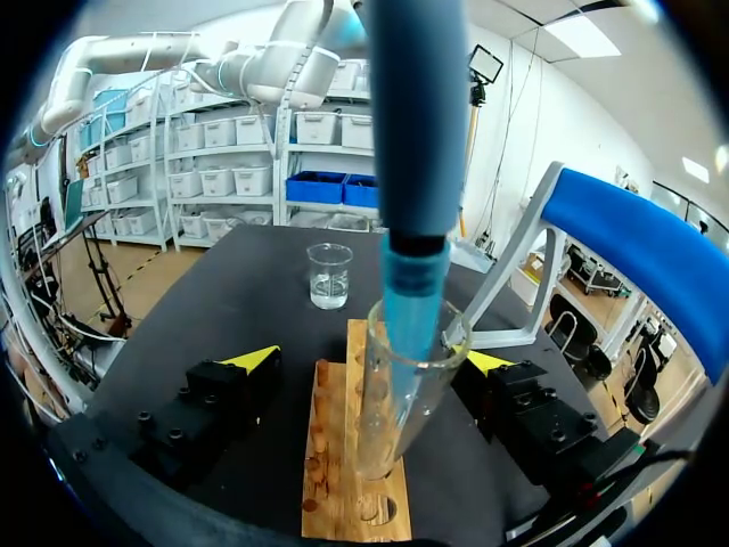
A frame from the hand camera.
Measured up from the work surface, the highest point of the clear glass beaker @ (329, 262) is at 8.1 centimeters.
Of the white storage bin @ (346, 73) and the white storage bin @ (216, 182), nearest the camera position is the white storage bin @ (346, 73).
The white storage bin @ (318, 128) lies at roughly 140.9 centimeters from the camera.
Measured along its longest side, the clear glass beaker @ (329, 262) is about 10.0 centimeters.
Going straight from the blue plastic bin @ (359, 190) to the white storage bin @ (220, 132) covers 124.7 centimeters.
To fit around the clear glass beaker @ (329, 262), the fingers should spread 5.4 centimeters.
